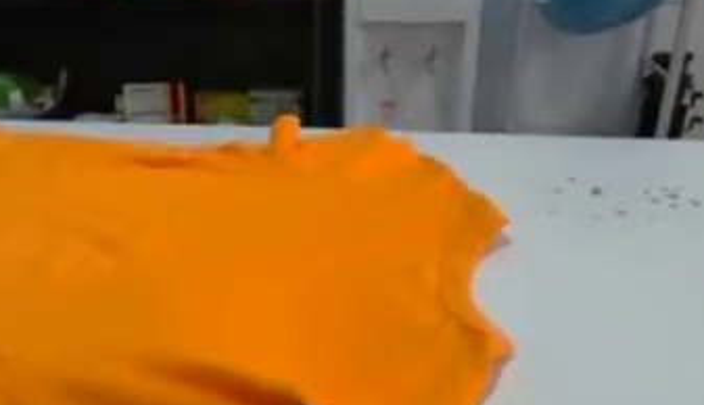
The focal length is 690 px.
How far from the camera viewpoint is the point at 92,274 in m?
0.414

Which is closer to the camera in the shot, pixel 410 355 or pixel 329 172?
pixel 410 355

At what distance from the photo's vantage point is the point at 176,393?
0.945 feet

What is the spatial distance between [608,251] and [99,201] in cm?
37.5

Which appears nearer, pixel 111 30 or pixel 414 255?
pixel 414 255

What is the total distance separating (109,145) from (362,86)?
3.496 feet

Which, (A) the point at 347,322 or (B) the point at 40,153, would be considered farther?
(B) the point at 40,153

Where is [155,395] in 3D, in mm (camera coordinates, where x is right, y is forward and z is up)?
(-86, 286, -84)

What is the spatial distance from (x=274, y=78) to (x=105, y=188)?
1497 millimetres

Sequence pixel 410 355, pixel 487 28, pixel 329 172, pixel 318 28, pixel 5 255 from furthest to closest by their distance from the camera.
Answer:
pixel 487 28 > pixel 318 28 > pixel 329 172 > pixel 5 255 > pixel 410 355

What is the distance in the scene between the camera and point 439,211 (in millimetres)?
514

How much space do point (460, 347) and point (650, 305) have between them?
127mm

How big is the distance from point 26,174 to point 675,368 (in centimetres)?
51.4

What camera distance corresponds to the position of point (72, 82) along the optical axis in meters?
2.078

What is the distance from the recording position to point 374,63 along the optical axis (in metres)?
1.625

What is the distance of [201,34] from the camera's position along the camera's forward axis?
198.3 centimetres

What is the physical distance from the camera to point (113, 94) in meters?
2.079

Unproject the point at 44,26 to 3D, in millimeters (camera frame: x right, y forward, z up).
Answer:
(-928, 2019, 533)

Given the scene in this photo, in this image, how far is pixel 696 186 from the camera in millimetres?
578

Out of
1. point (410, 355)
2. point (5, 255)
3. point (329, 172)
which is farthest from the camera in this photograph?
point (329, 172)

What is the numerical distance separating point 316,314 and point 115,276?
13.3 centimetres

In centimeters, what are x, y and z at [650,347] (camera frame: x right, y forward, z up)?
(15.2, 36.4, -7.5)

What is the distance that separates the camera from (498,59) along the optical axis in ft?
6.416
